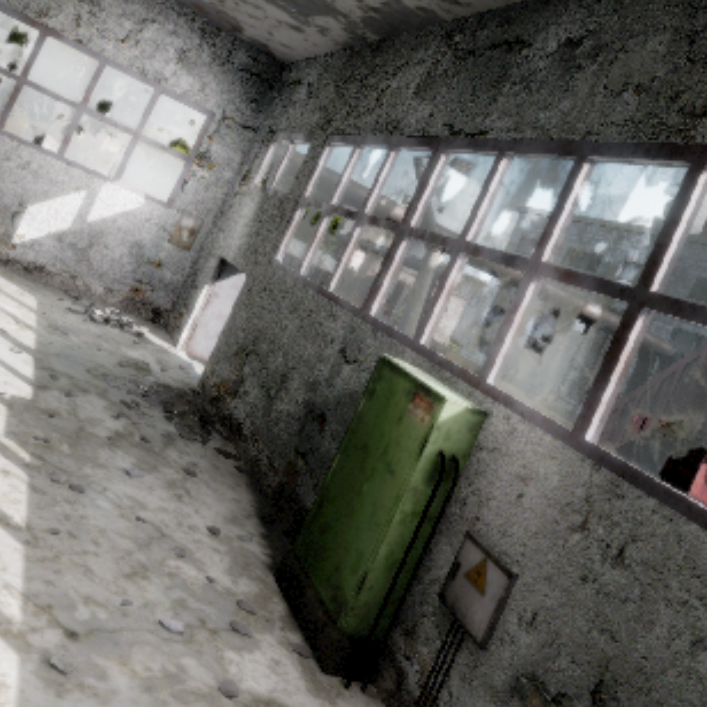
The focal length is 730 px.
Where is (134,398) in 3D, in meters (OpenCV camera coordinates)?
(-3.30, 0.59, 11.18)

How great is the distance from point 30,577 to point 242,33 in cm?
1309

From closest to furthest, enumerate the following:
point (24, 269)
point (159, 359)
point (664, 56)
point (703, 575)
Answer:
point (703, 575) < point (664, 56) < point (159, 359) < point (24, 269)

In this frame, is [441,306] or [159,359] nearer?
[441,306]

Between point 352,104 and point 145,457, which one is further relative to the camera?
point 352,104

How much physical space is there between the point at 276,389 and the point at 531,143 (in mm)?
5083

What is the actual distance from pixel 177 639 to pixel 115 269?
12012 mm

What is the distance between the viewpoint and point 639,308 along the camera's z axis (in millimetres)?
5560

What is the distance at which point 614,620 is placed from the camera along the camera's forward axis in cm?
499

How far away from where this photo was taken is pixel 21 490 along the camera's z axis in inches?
276

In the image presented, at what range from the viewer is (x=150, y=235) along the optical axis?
16.6 meters

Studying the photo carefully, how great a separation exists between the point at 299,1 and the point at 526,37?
529 centimetres

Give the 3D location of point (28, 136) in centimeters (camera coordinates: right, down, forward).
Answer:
(-1622, -1090, 3479)

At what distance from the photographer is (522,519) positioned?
5893mm

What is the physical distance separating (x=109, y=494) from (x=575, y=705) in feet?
15.7

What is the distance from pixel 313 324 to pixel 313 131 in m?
4.68

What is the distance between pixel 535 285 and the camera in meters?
6.72

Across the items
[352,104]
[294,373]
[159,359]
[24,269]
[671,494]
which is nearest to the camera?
[671,494]

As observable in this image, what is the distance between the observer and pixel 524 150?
24.3 ft

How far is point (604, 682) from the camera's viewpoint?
4.93 m

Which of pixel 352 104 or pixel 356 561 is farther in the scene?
pixel 352 104

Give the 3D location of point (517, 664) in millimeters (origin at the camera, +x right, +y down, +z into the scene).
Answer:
(1119, 2073, 5544)

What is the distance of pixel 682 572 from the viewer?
4.69 meters
